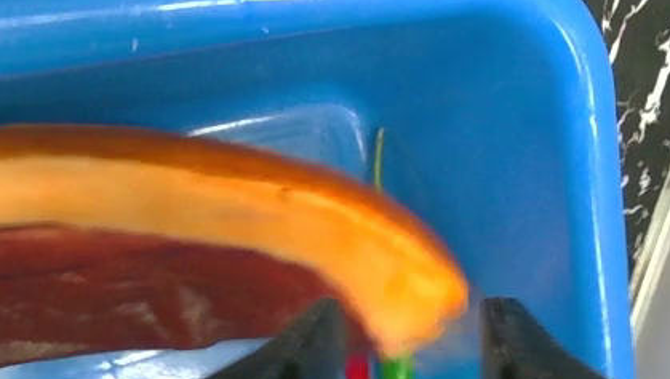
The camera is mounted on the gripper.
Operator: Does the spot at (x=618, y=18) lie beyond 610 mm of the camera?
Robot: No.
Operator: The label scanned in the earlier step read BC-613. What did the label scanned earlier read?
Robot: The label read BC-613.
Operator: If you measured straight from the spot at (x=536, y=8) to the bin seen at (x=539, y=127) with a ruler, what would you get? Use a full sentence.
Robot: Taking depth into account, the spot at (x=536, y=8) and the bin seen at (x=539, y=127) are 36 mm apart.
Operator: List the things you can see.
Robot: A blue bin, a curved orange and dark red item, a thin green piece, and dark gripper fingers.
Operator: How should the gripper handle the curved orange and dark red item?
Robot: Grip it gently but firmly so that it isn't crushed or dropped.
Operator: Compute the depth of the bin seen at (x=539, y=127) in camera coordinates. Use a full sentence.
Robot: From the look of it, the bin seen at (x=539, y=127) is 200 mm from the camera.
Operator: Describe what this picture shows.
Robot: A curved orange and dark red item is in view over a blue plastic bin, with dark gripper fingers at the bottom edge.
